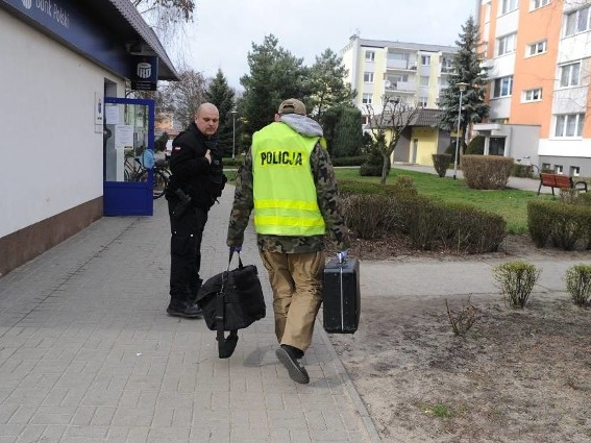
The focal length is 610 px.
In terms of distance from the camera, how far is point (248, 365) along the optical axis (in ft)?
14.8

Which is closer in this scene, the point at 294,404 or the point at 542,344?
the point at 294,404

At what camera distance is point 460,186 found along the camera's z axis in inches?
958

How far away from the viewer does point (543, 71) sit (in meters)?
39.1

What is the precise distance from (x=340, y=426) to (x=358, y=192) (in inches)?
304

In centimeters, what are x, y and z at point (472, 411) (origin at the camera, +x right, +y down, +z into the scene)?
(113, 121, 387)

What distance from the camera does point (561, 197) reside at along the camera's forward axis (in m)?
14.2

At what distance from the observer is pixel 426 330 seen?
555 cm

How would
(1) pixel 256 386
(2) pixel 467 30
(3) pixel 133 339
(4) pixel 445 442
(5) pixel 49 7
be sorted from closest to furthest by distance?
(4) pixel 445 442
(1) pixel 256 386
(3) pixel 133 339
(5) pixel 49 7
(2) pixel 467 30

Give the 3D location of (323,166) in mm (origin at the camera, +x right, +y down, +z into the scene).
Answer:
(188, -368, 4052)

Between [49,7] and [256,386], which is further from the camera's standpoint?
[49,7]

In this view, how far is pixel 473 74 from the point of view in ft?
153

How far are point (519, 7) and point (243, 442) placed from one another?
45271mm

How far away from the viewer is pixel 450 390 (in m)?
4.21

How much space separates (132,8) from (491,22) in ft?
134

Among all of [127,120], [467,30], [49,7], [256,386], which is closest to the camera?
[256,386]

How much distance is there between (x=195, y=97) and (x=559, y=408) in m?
48.9

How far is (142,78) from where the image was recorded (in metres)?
14.1

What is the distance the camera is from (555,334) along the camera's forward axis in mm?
5487

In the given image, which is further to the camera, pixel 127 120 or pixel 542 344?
pixel 127 120

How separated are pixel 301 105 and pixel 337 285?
1.26m

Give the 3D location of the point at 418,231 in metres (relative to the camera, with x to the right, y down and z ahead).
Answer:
(1.91, 0.16, 9.46)

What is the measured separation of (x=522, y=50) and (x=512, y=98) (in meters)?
3.31
